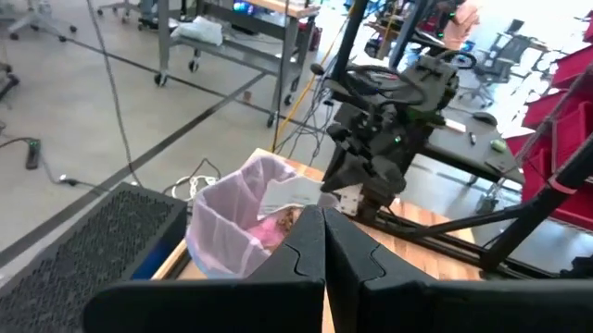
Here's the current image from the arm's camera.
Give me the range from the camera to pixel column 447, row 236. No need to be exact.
roughly 0.9 meters
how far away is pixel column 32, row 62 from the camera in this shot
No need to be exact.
roughly 2.7 meters
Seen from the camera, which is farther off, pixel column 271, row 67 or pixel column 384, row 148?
pixel column 271, row 67
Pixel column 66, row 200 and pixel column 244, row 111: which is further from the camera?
pixel column 244, row 111
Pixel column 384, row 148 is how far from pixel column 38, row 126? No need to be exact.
roughly 2.5 meters
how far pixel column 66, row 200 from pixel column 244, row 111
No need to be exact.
roughly 1.7 meters
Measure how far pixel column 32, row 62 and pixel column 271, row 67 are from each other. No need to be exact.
roughly 2.2 meters
